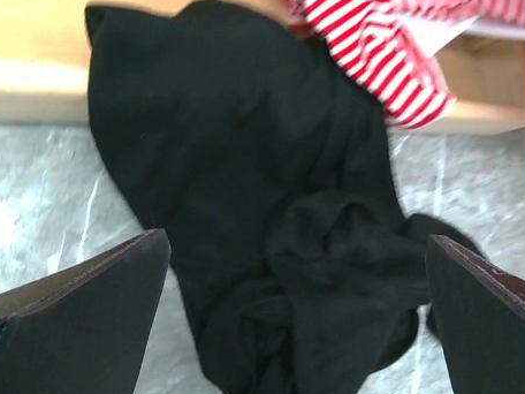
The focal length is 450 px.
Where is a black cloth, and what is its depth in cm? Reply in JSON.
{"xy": [240, 145], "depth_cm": 28.8}
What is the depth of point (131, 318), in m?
0.12
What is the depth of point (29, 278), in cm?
25.1
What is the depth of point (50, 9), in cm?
27.3
